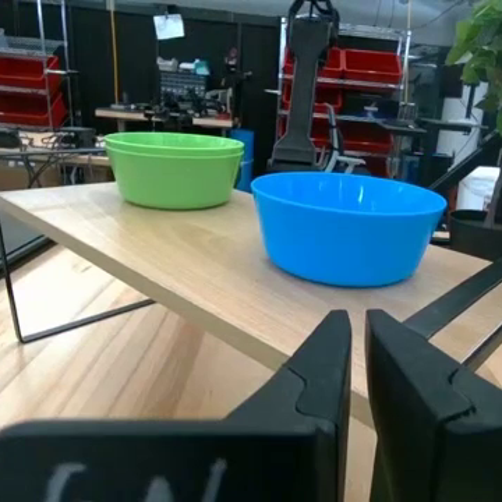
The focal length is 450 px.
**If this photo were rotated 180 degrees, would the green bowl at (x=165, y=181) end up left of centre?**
no

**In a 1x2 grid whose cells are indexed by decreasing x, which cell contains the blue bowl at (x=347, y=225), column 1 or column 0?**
column 0

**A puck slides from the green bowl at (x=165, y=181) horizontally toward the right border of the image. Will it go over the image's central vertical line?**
yes

